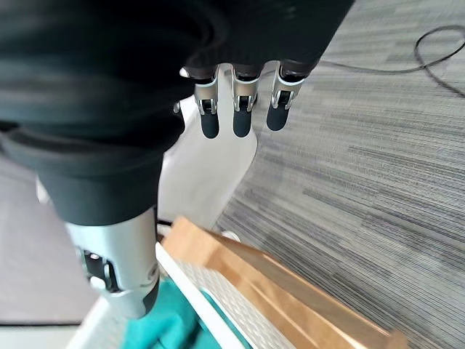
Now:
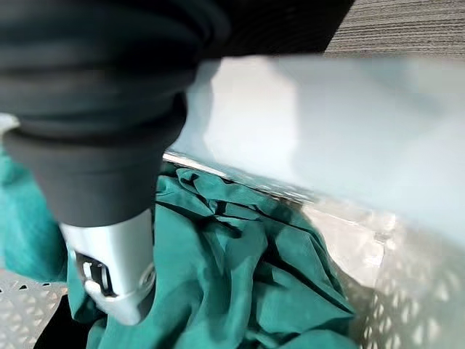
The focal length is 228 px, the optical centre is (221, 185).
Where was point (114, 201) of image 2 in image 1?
on the gripper
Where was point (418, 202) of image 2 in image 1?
out of view
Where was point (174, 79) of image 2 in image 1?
on the gripper
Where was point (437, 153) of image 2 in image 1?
out of view
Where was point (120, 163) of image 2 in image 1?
on the gripper
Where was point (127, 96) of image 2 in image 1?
on the gripper
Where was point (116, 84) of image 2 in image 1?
on the gripper
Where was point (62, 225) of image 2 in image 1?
on the gripper
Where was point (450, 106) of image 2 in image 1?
out of view
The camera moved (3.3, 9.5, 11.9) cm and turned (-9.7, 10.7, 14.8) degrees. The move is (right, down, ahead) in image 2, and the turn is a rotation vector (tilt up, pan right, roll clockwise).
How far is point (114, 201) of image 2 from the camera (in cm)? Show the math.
Same point in image 1: it moves with the camera, so can't triangulate
Depth by eye: about 5.2 cm
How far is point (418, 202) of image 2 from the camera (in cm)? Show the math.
Same point in image 1: out of view, so can't triangulate
Depth by eye: about 5.6 cm
